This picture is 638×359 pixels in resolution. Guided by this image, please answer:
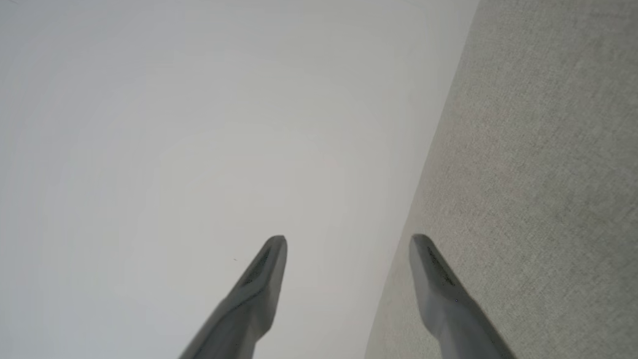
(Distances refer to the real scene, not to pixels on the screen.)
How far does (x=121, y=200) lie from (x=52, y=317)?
1.791 feet

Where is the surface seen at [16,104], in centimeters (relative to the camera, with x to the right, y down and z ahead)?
(-53.7, -13.5, 56.0)

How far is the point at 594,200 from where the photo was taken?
0.15m

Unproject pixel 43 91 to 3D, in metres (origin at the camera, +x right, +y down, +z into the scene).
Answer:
(-0.471, -0.152, 0.543)

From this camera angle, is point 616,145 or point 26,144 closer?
point 616,145

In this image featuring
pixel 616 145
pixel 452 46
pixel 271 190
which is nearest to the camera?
pixel 616 145

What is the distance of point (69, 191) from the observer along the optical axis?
642 mm

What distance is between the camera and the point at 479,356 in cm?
6.3

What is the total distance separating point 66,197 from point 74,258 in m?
0.19

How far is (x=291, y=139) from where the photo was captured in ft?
1.89

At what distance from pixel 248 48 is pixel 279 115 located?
117 mm

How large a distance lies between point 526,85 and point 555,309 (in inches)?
5.90

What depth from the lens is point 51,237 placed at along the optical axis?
0.71 m

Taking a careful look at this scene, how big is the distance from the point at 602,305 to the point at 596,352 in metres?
0.03

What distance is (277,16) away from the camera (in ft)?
1.58

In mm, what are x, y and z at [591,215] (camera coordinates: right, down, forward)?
(144, 19, 147)

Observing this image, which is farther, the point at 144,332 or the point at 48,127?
the point at 144,332

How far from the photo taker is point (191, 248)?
27.27 inches

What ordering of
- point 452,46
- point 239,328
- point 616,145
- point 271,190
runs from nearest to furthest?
1. point 239,328
2. point 616,145
3. point 452,46
4. point 271,190

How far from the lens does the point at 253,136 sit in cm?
57.7

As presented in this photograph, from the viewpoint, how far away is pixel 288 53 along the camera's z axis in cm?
50.7

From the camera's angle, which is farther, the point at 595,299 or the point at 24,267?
the point at 24,267

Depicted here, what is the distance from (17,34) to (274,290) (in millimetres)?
674
